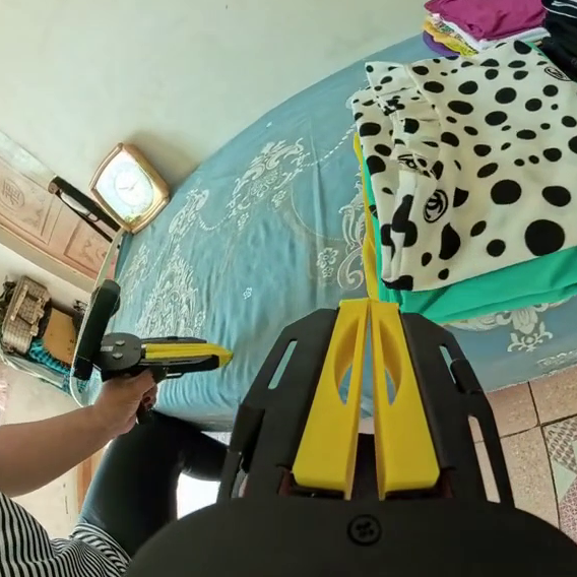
I'd like the distance from the camera to the spot at (242, 383).
0.494 m.

Estimate how far from the lens the spot at (365, 517) is.
0.042 m.

Straight-line distance, the spot at (242, 383) to the clock at (128, 186)?
1.389 m.

